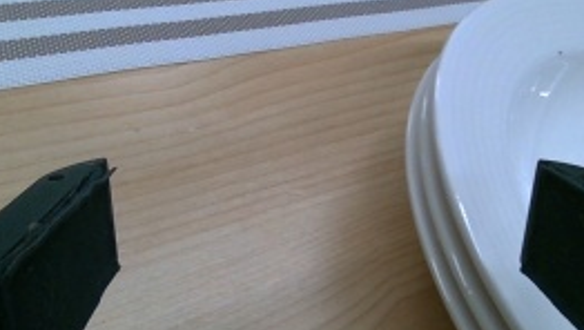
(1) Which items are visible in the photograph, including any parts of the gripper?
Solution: Stacked white dishes, striped mat, wooden surface, black gripper fingers
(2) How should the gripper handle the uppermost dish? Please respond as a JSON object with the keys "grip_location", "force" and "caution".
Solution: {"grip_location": "rim", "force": "gentle but firm", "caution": "lift slowly and avoid striking other items"}
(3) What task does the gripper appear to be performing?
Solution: Grasping dishware by its rim
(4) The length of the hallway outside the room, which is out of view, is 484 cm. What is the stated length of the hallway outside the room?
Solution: The stated length of the hallway is 484 cm.
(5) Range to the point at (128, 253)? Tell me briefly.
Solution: 0.148 m from the camera.
